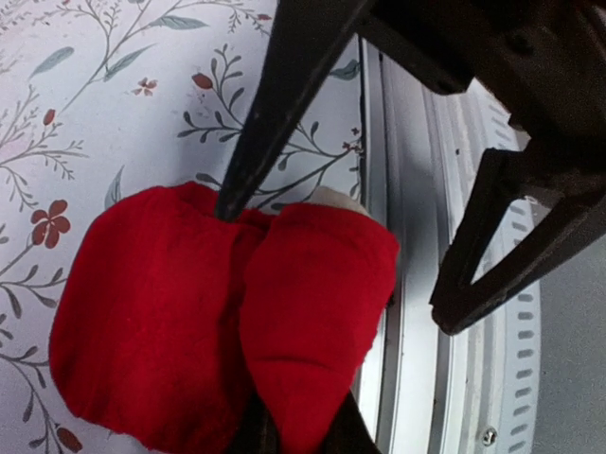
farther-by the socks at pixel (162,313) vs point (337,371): 2.0 centimetres
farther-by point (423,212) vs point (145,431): 6.9 centimetres
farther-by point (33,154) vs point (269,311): 2.1 centimetres
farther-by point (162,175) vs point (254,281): 2.8 centimetres
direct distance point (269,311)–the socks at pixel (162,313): 3.8 centimetres
